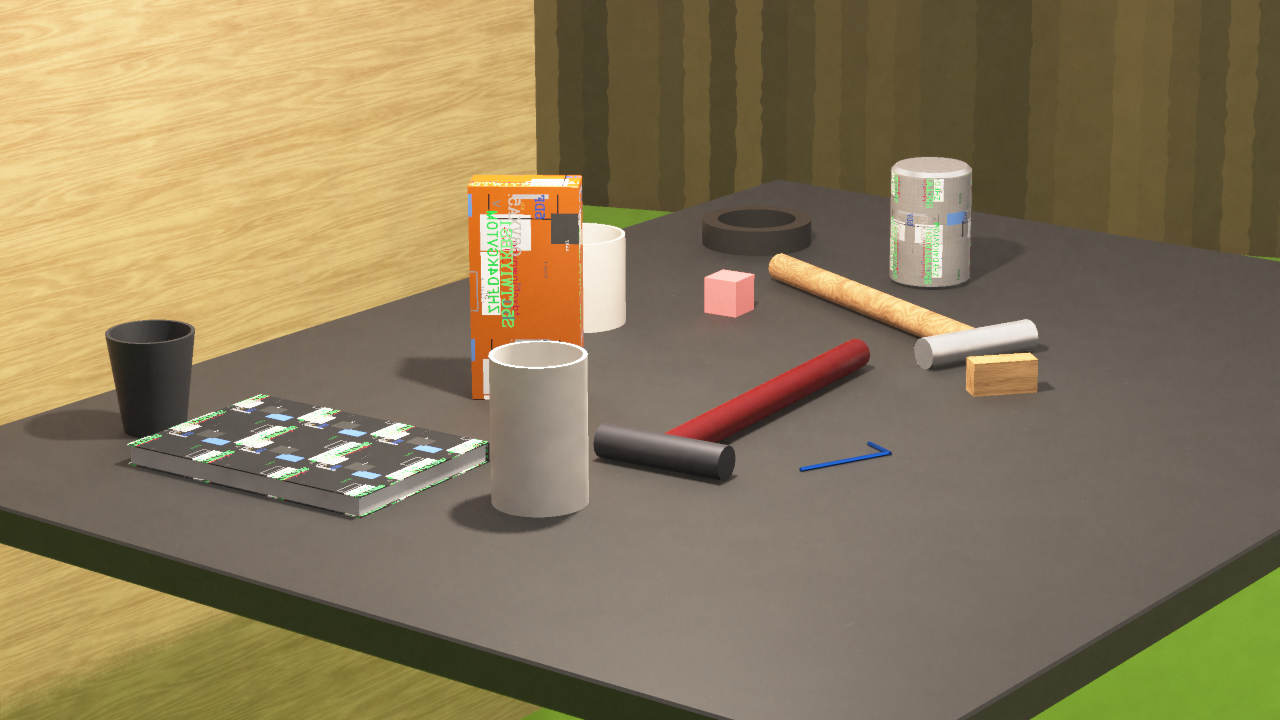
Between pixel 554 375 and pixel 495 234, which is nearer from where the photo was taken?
pixel 554 375

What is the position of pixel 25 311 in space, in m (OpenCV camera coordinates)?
(-0.580, -0.046, 2.921)

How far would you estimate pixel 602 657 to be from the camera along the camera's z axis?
1.984m

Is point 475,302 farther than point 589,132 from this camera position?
No

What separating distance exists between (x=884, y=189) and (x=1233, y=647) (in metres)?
2.185

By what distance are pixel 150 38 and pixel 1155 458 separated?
44.69 inches

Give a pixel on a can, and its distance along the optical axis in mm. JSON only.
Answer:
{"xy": [930, 223], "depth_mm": 2821}

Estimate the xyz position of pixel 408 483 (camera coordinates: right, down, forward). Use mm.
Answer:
(-171, 91, 2290)

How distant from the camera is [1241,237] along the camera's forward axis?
18.712 ft

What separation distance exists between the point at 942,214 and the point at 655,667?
0.952 meters

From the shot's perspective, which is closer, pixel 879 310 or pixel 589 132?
pixel 879 310

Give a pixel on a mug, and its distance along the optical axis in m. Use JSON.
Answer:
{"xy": [539, 428], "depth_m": 2.225}

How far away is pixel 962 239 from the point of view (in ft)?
9.310

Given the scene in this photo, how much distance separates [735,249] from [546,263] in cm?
51.2

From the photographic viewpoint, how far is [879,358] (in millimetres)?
2630

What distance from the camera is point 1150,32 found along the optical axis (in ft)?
18.558

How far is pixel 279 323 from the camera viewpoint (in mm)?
3202

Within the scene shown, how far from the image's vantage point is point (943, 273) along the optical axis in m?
2.836

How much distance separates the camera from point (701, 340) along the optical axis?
2.687 meters
